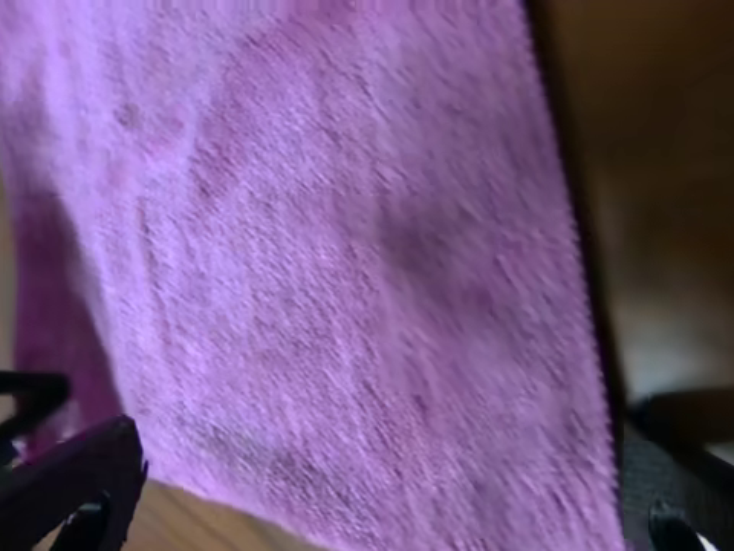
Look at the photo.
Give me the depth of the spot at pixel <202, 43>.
158 mm.
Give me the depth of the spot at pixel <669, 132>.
80 mm.
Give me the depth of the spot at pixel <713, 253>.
78 mm.
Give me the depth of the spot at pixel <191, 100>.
166 mm.
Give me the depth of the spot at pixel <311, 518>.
156 mm.
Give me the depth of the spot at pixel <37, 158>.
274 mm.
